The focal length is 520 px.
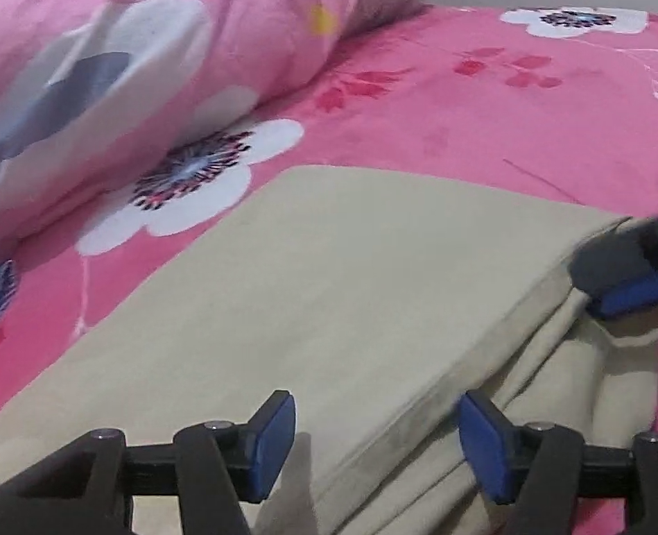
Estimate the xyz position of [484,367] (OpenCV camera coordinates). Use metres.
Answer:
(0.052, 0.033, 0.166)

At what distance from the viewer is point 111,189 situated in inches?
20.68

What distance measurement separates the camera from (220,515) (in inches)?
2.79

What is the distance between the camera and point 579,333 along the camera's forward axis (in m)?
0.18

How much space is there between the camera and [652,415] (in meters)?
0.16

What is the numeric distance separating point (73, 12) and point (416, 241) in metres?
0.42

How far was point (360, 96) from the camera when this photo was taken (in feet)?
1.85

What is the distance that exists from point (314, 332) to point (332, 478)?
8.7 cm

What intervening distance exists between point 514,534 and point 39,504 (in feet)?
0.23

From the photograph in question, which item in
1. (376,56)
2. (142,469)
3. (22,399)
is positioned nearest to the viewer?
(142,469)

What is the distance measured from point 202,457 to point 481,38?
725 mm

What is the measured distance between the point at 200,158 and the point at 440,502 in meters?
0.47

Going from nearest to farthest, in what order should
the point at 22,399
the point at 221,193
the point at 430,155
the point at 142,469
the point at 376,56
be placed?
the point at 142,469 → the point at 22,399 → the point at 430,155 → the point at 221,193 → the point at 376,56

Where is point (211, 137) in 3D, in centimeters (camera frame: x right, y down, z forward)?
(-13.6, -14.8, 57.0)

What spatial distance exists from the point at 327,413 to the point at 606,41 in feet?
2.03

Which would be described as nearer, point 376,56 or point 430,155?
point 430,155

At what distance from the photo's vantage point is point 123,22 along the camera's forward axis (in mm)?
449

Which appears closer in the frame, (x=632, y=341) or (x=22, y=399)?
(x=632, y=341)

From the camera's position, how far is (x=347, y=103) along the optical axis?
1.807 feet

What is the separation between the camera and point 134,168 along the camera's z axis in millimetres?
521

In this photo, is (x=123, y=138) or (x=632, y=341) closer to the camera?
(x=632, y=341)

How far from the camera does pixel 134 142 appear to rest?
1.614 feet

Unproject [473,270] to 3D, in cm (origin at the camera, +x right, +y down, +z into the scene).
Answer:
(6.1, 0.1, 21.6)
